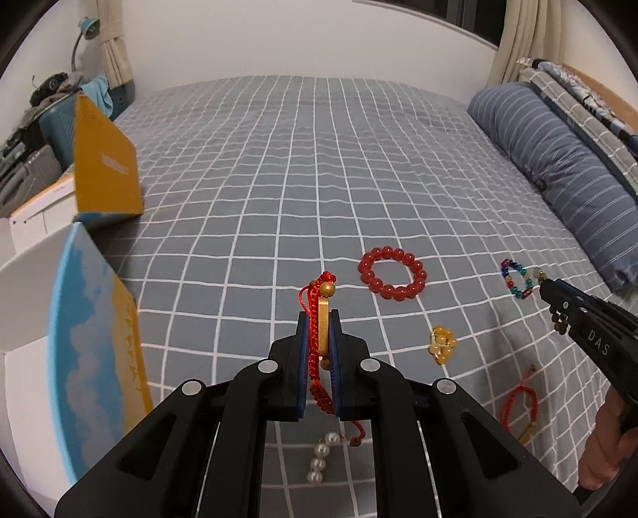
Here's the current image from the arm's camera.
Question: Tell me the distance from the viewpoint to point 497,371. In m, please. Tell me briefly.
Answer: Maybe 0.178 meters.

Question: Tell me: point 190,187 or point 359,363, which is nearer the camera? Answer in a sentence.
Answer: That's point 359,363.

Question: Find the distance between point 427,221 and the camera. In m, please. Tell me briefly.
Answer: Depth: 0.327 meters.

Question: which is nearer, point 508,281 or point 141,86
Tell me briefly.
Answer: Going with point 508,281.

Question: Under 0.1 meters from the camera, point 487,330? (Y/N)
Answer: N

